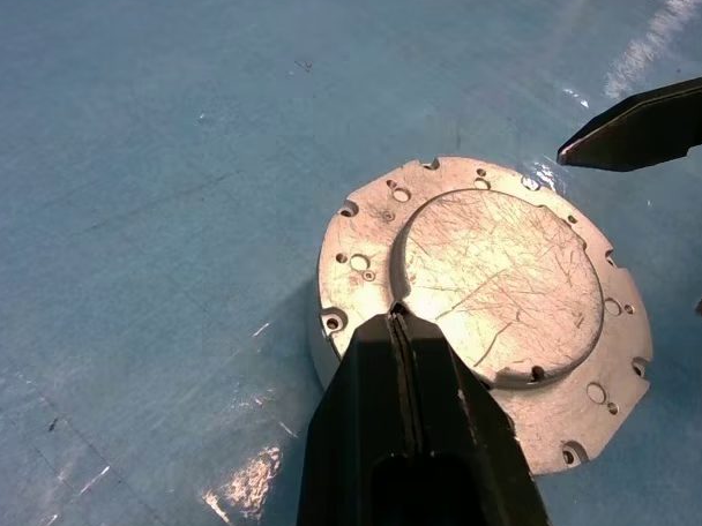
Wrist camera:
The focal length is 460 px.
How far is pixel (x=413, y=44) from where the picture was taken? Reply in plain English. Estimated at 264 mm.
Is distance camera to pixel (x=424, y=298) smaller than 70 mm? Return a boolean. False
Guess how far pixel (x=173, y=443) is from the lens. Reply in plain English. 124 mm from the camera.
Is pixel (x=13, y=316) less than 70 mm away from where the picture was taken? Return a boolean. False
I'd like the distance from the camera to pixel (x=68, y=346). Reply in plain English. Depth: 131 mm.
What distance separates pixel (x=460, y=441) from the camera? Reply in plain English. That's 62 mm.
